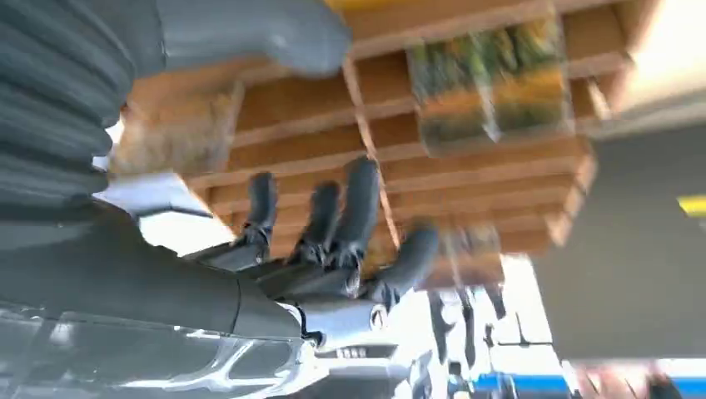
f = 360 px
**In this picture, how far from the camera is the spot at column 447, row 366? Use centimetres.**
191 centimetres

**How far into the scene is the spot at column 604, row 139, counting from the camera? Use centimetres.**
42 centimetres

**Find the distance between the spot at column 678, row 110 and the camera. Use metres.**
0.37 metres

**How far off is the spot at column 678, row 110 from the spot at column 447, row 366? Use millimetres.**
1826 millimetres

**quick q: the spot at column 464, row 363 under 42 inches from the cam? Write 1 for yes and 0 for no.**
0

